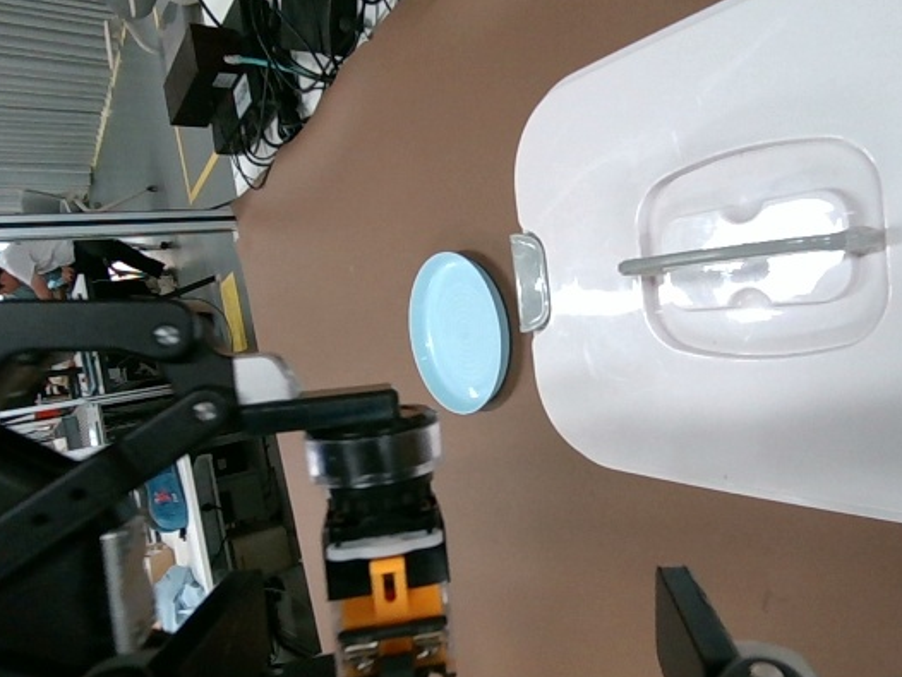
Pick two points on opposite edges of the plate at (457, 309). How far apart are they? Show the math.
Physical size ≈ 18.4 cm
Opposite edges: (458, 256), (458, 413)
Size in the image = 413 − 256 = 157 px
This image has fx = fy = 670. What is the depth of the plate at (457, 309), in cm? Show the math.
Depth = focal length × physical size ÷ size in the image = 670 × 18.4 ÷ 157 = 78.5 cm
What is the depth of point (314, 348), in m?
1.123
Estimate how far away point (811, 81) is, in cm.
27.7
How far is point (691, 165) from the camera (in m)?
0.328
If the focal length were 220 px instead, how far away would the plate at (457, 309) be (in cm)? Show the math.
Depth = focal length × physical size ÷ size in the image = 220 × 18.4 ÷ 157 = 25.8 cm
